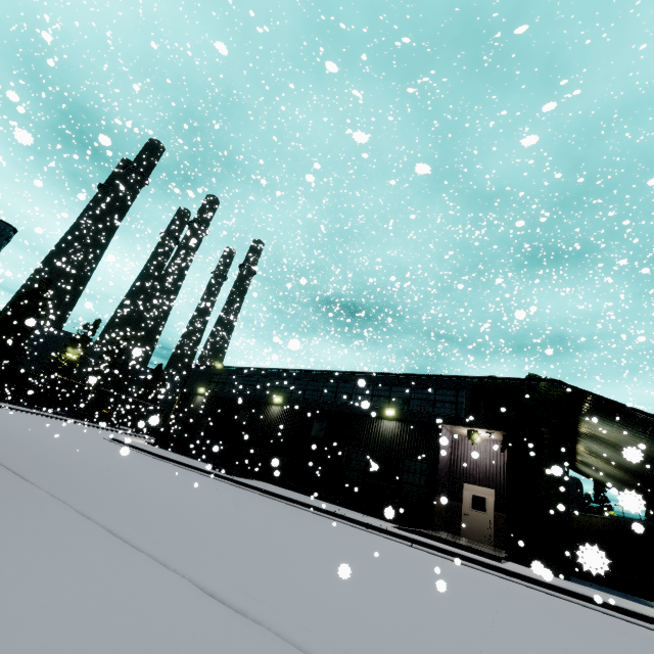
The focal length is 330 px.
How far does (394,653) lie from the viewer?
3.74 metres

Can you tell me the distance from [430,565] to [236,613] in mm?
8762

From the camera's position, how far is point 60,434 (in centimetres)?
2006

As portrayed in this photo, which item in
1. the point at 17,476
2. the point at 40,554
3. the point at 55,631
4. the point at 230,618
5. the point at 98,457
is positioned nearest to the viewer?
the point at 55,631

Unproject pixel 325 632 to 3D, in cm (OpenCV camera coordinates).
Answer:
(-2, 354, 379)

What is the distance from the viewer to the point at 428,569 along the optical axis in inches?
353

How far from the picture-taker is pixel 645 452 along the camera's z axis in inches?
657

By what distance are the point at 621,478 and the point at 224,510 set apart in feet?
95.6

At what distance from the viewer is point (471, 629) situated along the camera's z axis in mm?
5168

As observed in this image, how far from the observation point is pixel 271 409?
24297mm

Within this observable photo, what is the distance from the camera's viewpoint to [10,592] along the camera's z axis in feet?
8.09

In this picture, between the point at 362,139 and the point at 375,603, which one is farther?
the point at 375,603

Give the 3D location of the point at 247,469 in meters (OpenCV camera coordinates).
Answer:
(-5.53, 9.95, 22.83)

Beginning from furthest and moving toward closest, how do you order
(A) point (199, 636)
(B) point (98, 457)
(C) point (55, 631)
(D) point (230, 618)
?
1. (B) point (98, 457)
2. (D) point (230, 618)
3. (A) point (199, 636)
4. (C) point (55, 631)

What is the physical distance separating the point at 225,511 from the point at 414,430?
1146 cm

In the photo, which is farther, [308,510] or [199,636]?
[308,510]

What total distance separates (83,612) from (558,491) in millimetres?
16401

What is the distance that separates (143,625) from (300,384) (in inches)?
854

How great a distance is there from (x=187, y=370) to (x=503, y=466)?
27.8 meters

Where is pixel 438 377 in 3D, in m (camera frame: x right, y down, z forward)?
(6.34, 2.87, 18.53)

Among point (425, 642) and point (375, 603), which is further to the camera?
point (375, 603)

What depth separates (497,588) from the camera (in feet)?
29.2

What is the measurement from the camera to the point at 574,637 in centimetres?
627
